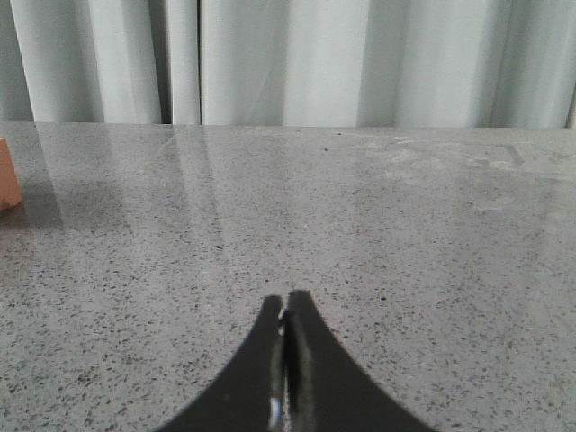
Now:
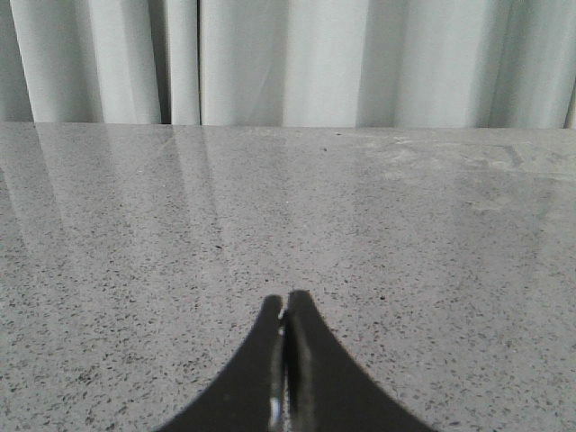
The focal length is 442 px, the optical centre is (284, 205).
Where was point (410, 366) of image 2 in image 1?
[411, 367]
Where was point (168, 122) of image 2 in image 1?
[169, 122]
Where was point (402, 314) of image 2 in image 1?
[403, 315]
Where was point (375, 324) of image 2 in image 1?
[376, 325]
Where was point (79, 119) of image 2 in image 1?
[79, 119]
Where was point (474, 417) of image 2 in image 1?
[476, 418]
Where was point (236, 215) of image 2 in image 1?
[236, 215]
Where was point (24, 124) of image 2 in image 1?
[24, 124]
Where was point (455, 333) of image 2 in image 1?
[457, 334]
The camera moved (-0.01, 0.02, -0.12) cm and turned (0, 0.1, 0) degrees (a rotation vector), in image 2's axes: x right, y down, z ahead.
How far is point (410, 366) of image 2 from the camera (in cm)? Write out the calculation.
In image 1: (411, 367)
Lens distortion: small
Without the rotation = (411, 367) rotated by (0, -0.1, 0) degrees = (410, 367)
Parallax in y = 367 - 366 = 1 px, too small to triangulate
Depth: about 22.1 cm
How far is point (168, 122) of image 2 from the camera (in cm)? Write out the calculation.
In image 1: (169, 122)
Lens distortion: small
Without the rotation = (169, 122) rotated by (0, -0.1, 0) degrees = (168, 122)
Parallax in x = 168 - 168 = 0 px, too small to triangulate
Depth: about 69.1 cm
